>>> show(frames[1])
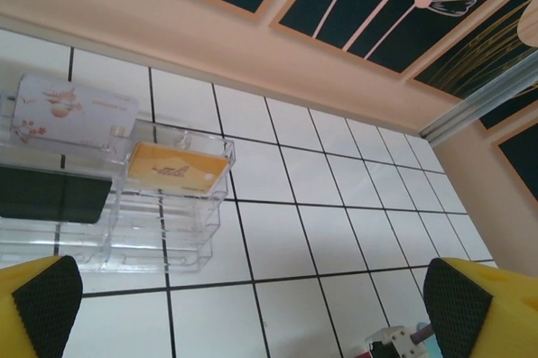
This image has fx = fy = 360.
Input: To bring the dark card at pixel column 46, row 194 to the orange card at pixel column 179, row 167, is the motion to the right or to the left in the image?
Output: right
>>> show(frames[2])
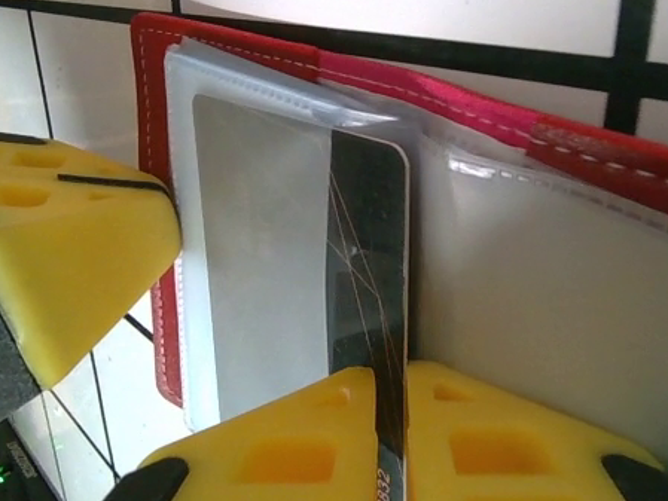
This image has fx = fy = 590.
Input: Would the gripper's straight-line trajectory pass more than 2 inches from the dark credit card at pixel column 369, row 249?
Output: nope
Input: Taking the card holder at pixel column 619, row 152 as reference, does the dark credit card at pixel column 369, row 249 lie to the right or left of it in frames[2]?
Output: left
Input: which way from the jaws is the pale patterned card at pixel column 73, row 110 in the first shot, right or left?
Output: left
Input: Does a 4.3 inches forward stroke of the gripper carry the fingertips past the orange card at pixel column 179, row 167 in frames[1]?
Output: nope
